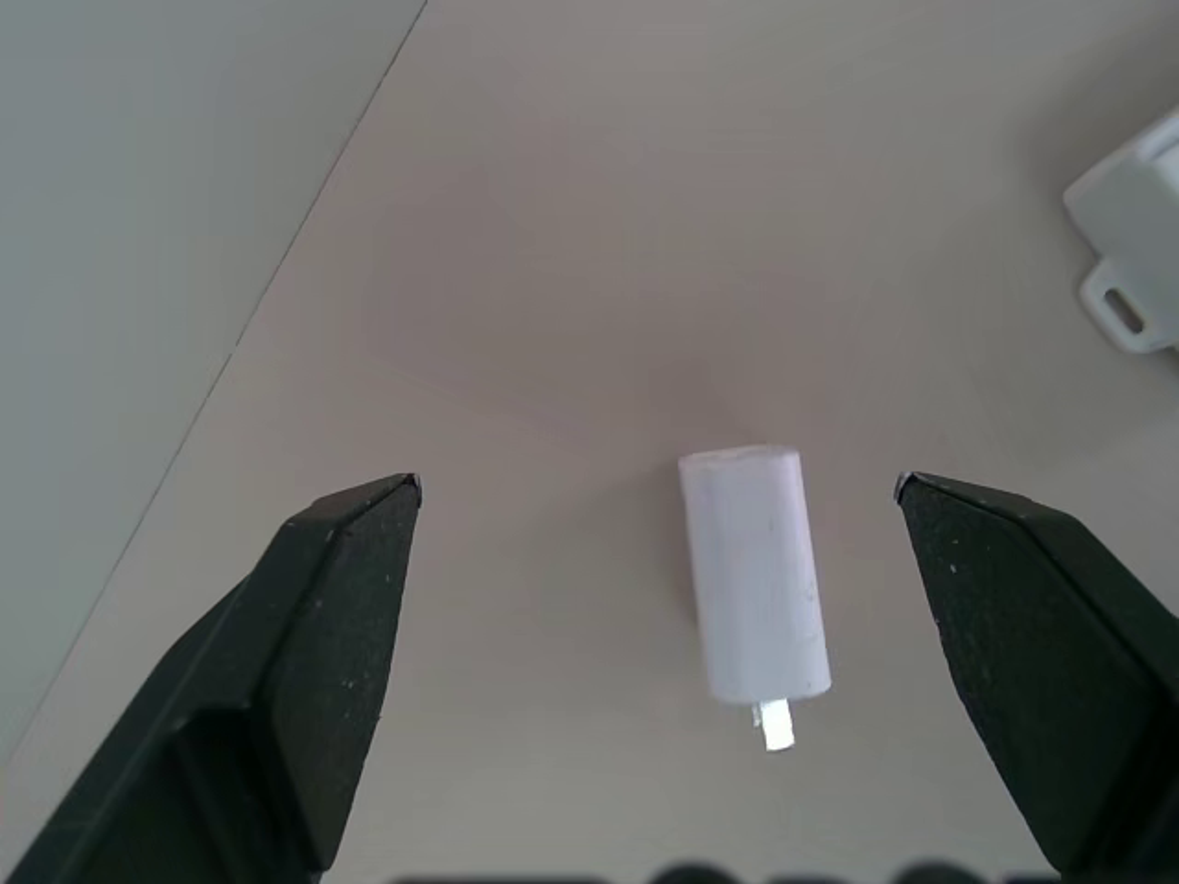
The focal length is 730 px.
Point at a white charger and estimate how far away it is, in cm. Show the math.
Position in the image: (756, 579)
Opposite edges: (698, 607), (817, 591)
Apparent size = sqrt((817 - 698)^2 + (607 - 591)^2) = 120 px
Physical size: about 2.5 cm
Distance from the camera = focal length * physical size / apparent size = 730 * 2.5 / 120 = 15.2 cm
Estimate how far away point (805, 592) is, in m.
0.15
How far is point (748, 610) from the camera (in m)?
0.15
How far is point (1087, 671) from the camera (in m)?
0.07
